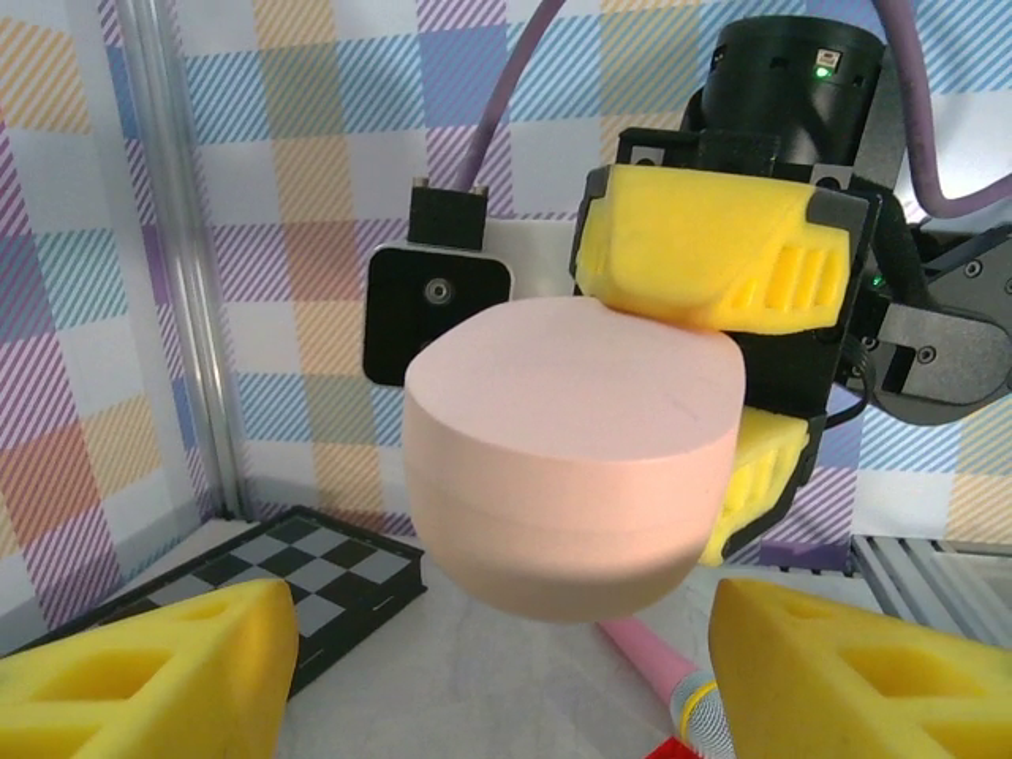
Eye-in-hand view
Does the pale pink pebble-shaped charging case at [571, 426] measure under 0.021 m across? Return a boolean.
False

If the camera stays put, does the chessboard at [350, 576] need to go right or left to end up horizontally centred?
Right

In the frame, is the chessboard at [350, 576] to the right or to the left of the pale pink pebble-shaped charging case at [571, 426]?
Left

